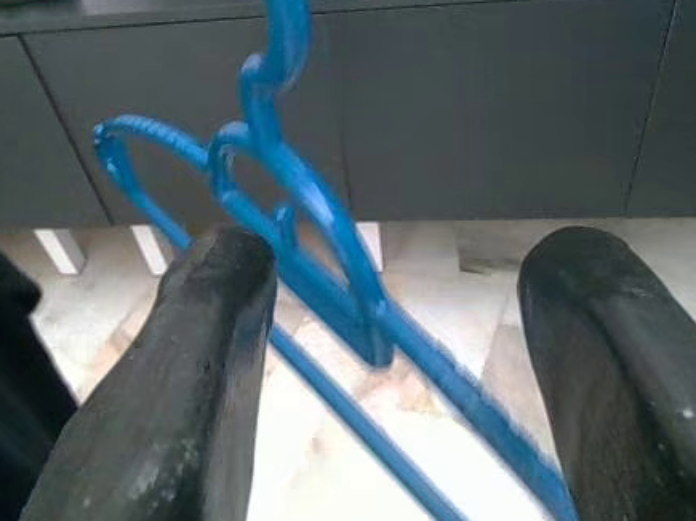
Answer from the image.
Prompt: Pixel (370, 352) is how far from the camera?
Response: Close to 13.2 centimetres.

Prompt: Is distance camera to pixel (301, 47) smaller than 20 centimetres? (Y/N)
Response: Y

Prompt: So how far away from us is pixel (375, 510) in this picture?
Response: Pixel (375, 510) sits about 85.2 centimetres away.

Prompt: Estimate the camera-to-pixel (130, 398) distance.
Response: 6.2 centimetres.

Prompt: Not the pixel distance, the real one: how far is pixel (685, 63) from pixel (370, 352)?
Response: Straight line: 68.7 centimetres.

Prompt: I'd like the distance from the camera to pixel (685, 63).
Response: It's about 67.4 centimetres away.

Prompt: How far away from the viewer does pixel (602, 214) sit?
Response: Approximately 85.1 centimetres.

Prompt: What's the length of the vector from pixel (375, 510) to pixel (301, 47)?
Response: It's about 82.5 centimetres.

